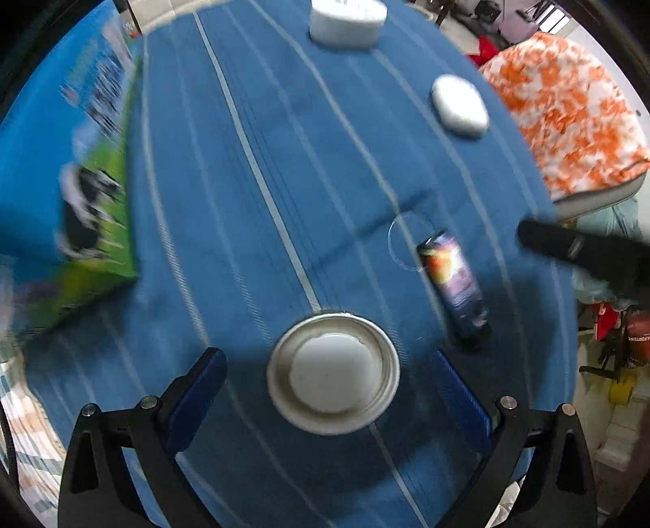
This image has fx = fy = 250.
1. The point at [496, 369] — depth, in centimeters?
About 14.6 centimeters.
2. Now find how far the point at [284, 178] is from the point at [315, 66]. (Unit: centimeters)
About 11.0 centimeters.
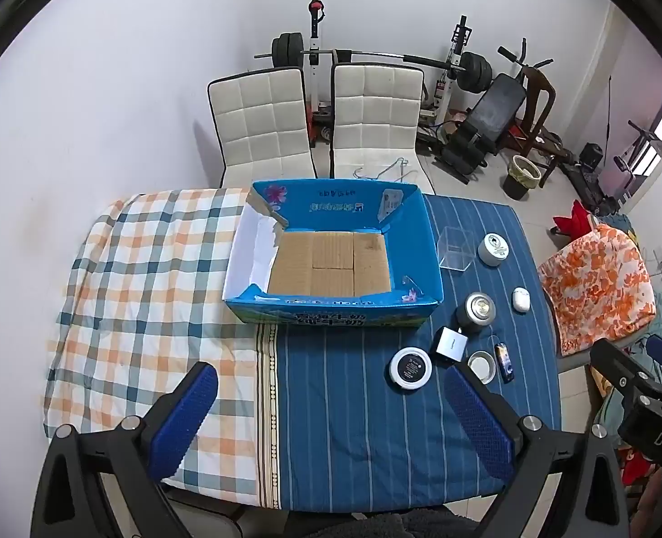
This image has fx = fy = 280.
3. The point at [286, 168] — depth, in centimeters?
About 116.2 centimeters.
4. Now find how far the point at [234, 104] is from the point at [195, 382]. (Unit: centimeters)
About 119.4 centimeters.
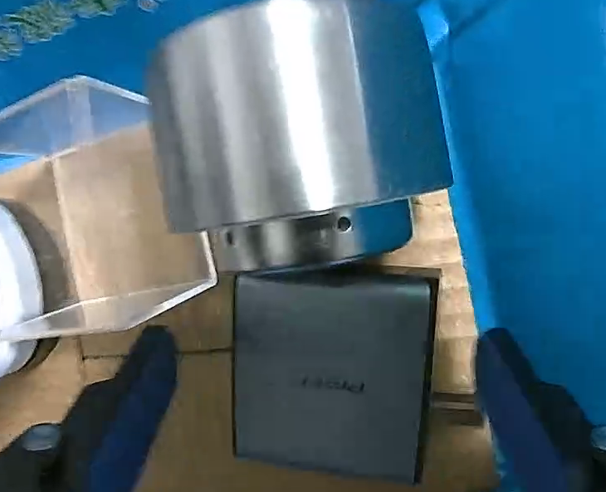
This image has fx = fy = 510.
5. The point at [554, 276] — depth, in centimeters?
About 11.6 centimeters.
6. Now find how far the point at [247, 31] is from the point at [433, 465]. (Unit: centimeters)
About 14.2 centimeters.
